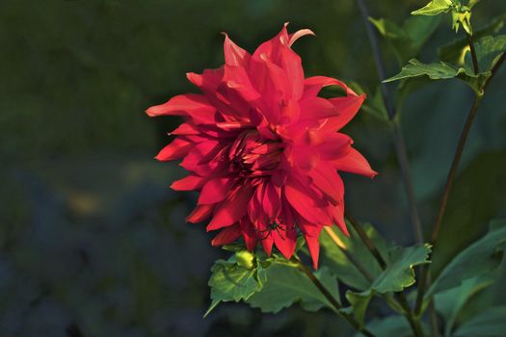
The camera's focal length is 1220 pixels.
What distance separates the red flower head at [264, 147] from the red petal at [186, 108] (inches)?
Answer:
2.3
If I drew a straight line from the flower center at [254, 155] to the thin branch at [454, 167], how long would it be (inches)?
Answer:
6.5
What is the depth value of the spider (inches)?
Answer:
29.8
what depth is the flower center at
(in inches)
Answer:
29.1
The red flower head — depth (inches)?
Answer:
29.4
